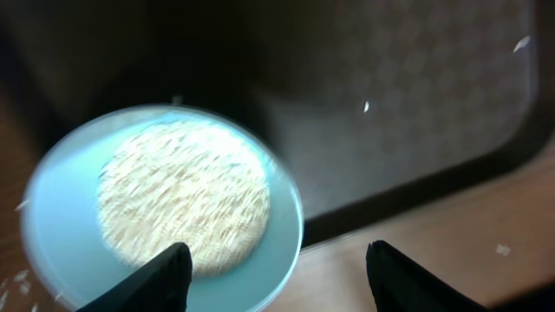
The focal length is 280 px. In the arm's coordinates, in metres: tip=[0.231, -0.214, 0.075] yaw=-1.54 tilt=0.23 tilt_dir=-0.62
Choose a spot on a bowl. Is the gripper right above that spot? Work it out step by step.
Bowl: pixel (80, 269)
Going straight down, the gripper lands at: (261, 181)
Error right in the image ≈ -0.090 m
Error up in the image ≈ -0.031 m
Image right, in the arm's axes = (cos(yaw), sin(yaw)) = (cos(-1.54), sin(-1.54)) = (0.031, -1.000)
Image up, in the arm's axes = (-sin(yaw), cos(yaw)) = (1.000, 0.031)
Move = error right * image right + error up * image up = -0.090 * (0.031, -1.000) + (-0.031) * (1.000, 0.031) = (-0.034, 0.089) m
Target = tip + move = (0.231, -0.214) + (-0.034, 0.089) = (0.197, -0.125) m
Distance to move = sqrt((-0.034)^2 + 0.089^2) = 0.095 m
Lined up (within 0.02 m)? 0.095 >= 0.02, so no
